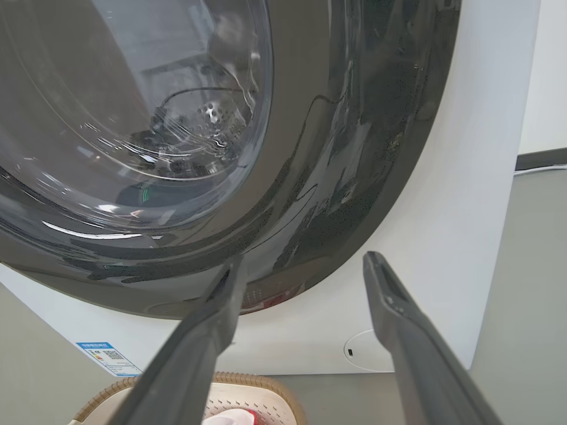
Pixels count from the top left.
**Give me the range from the camera to the dark round door at (99,118). Use meters.**
0.270

**whats closer to the camera point (90,176) or point (272,405)**
point (90,176)

**please estimate depth for point (295,336)
Use meters.**
0.367

**Depth of point (453,100) from the viewer in meters?**
0.169

**From where this photo was taken, how far away is point (153,145) in meters?**
0.273

